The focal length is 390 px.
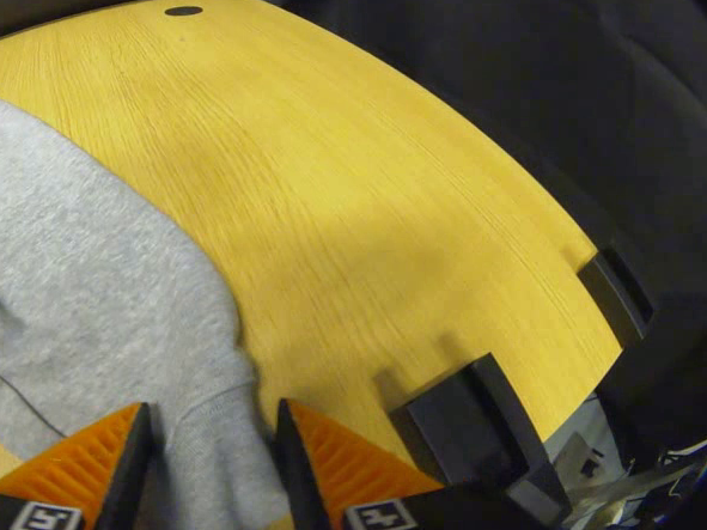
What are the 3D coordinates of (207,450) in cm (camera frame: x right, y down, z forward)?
(-4.8, 8.0, 12.2)

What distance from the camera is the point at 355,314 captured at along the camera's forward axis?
192 mm

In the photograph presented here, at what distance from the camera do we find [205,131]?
24.5 centimetres

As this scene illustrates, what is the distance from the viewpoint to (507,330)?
212mm

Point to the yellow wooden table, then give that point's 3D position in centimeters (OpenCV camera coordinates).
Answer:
[382,195], at (2.0, -4.9, 24.5)

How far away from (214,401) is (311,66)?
35.1cm

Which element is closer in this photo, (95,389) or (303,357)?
(95,389)

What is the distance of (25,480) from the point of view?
6.0 cm

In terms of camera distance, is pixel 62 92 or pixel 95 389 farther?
pixel 62 92

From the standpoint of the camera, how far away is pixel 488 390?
16.7 cm

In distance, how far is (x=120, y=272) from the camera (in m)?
0.16

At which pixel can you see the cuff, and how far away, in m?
[214, 506], 0.110 m

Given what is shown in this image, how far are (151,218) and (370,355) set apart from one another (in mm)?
139

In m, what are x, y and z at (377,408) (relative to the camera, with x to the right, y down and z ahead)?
(0.015, 0.073, 0.167)

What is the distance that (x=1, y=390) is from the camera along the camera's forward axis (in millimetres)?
108

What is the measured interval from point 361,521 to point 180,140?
26.3cm

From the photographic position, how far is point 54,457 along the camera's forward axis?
7.6 centimetres

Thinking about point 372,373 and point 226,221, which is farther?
point 226,221

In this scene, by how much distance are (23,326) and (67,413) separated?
55 mm
